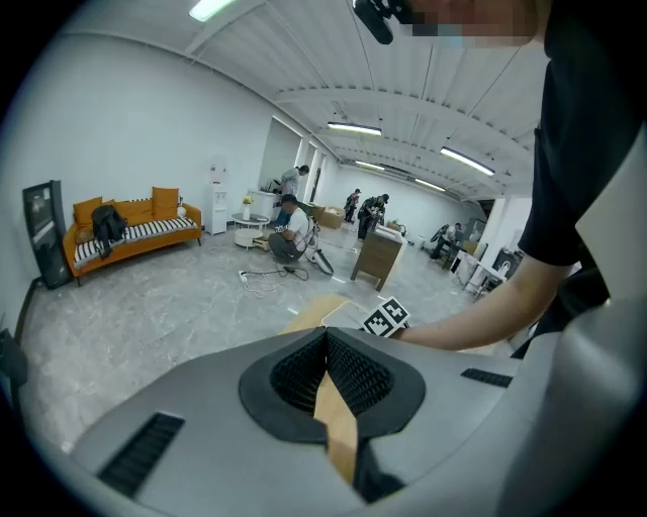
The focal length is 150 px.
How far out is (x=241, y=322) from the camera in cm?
110.8

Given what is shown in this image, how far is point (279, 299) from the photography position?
1498mm

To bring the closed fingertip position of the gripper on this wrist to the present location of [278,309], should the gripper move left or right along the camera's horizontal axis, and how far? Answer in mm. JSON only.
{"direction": "left", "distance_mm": 442}

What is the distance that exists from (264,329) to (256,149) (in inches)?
137.82

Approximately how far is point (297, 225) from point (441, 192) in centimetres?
565.2

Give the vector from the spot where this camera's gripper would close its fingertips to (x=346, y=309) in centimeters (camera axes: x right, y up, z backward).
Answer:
(11.0, -24.4, -67.5)

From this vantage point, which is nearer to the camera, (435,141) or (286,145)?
(435,141)

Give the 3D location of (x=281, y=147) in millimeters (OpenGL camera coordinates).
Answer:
(-1137, 2841, -3518)

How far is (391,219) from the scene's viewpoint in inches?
206.30

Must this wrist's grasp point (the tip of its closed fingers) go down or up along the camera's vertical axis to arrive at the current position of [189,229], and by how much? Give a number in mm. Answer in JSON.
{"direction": "up", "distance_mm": 384}

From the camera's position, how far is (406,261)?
397.7cm

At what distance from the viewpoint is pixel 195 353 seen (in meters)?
0.74

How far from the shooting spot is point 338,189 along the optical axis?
18.361ft

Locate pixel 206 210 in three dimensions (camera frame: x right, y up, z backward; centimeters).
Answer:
(-211.8, 78.8, -230.5)

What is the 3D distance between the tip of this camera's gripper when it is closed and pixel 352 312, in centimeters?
73.1

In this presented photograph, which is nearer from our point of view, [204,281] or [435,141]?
[204,281]

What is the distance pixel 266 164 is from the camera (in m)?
3.30

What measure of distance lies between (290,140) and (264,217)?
2840mm

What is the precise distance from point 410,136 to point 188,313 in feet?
16.55

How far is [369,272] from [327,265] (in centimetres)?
62.9

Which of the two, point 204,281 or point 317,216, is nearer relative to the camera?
point 204,281

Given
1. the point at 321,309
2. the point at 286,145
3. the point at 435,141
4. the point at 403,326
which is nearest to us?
the point at 403,326

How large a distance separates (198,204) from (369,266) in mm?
3040

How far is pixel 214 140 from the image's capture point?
1.93m

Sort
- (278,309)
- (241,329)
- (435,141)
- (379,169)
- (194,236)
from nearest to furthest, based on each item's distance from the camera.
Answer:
(241,329) < (278,309) < (194,236) < (435,141) < (379,169)

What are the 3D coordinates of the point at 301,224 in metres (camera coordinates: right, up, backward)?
(-0.277, 0.364, -1.851)

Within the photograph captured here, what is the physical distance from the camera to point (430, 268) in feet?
13.13
